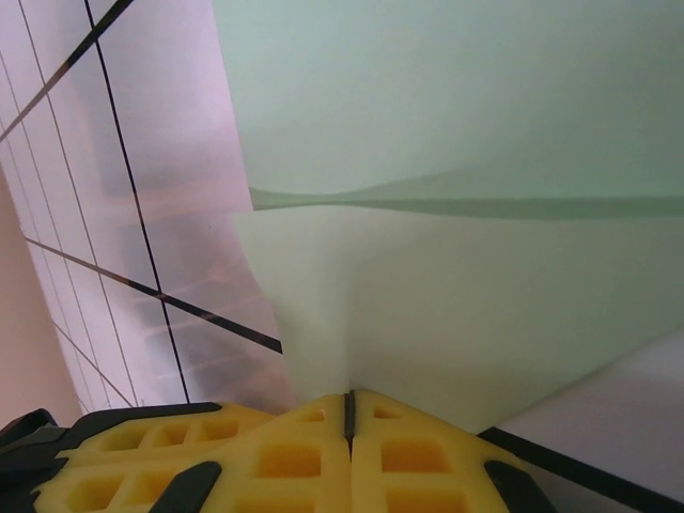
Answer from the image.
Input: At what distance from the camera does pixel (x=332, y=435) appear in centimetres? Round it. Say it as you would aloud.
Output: Seven centimetres.
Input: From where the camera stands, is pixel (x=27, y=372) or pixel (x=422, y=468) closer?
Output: Pixel (x=422, y=468).
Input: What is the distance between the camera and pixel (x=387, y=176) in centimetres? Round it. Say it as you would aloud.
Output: Seven centimetres.
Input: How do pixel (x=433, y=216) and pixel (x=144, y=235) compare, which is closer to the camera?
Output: Pixel (x=433, y=216).
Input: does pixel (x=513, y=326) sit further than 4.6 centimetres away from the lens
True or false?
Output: True.
